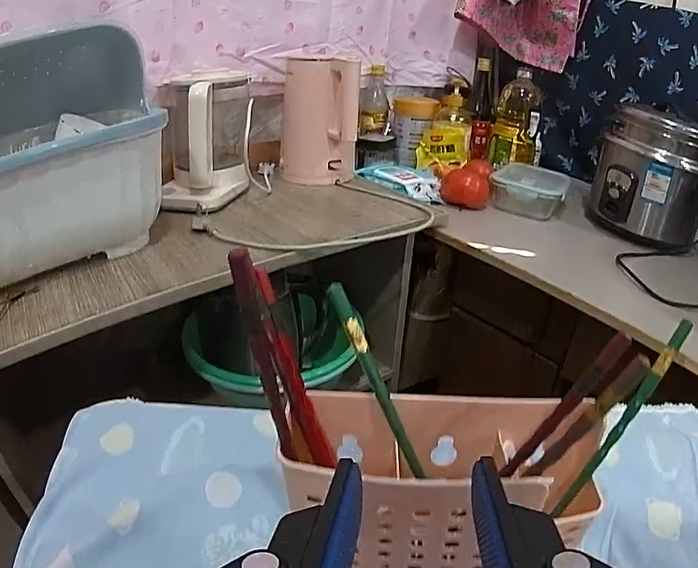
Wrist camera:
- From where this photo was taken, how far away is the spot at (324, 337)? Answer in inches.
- 36.4in
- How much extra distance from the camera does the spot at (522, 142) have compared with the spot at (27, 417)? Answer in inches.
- 11.6in
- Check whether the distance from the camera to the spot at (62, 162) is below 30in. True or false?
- true
